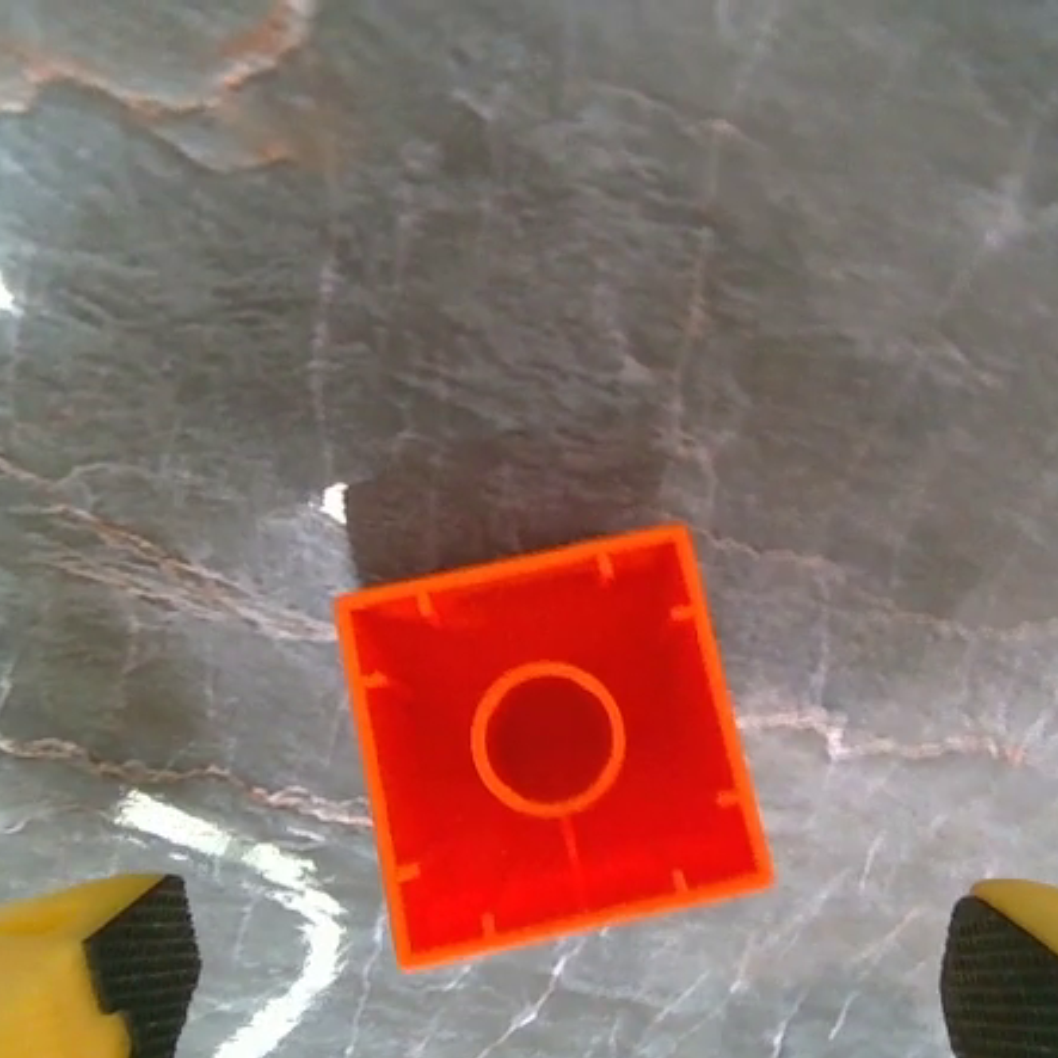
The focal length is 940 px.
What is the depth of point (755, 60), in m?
0.07
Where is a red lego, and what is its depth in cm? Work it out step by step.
Pixel: (560, 786)
Edges: (504, 560), (588, 928)
Apparent size = sqrt((588 - 504)**2 + (928 - 560)**2) = 377 px
Physical size ~ 3.1 cm
Depth = focal length * physical size / apparent size = 940 * 3.1 / 377 = 7.7 cm
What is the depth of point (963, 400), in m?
0.09
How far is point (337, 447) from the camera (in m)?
0.08
